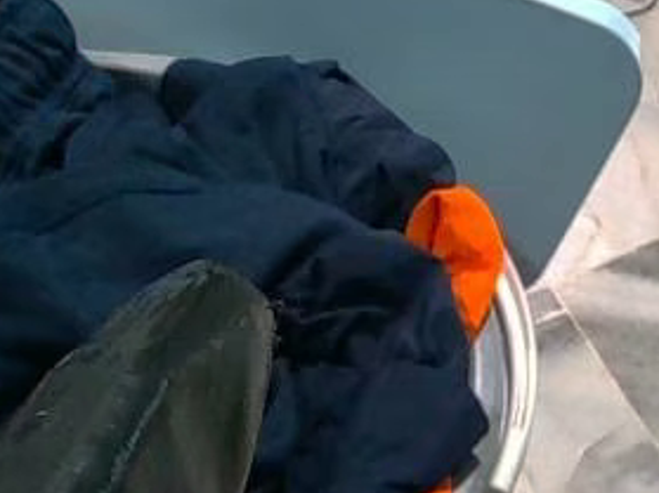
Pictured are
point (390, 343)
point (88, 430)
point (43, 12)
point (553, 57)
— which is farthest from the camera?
point (553, 57)

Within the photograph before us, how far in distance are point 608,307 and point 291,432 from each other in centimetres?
94.7

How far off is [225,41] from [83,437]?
0.480m

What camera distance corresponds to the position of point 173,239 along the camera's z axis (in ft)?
1.232

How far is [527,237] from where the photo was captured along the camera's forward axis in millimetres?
541

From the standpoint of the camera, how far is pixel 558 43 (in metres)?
0.479

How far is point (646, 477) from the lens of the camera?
102.9 cm

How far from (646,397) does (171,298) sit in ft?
3.635

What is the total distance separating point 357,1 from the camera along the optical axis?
498 mm

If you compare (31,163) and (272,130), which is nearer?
(31,163)

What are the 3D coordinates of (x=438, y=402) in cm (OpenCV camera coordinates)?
(3.9, 5.6, 33.8)

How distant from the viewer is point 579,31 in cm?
47.2

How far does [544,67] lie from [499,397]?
0.650 ft

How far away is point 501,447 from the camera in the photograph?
35.3cm

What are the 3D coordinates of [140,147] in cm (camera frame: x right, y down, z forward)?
(-7.5, -4.0, 40.9)

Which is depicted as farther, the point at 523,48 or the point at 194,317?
the point at 523,48

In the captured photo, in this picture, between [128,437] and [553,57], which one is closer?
[128,437]

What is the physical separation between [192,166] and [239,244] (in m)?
0.064

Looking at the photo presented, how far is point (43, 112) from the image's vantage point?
0.412 meters

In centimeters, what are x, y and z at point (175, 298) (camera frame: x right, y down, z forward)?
(-1.3, 0.5, 8.8)

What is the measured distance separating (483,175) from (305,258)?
18.1cm

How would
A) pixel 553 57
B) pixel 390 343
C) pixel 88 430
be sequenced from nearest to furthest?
pixel 88 430
pixel 390 343
pixel 553 57

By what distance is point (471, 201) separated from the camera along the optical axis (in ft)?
1.350
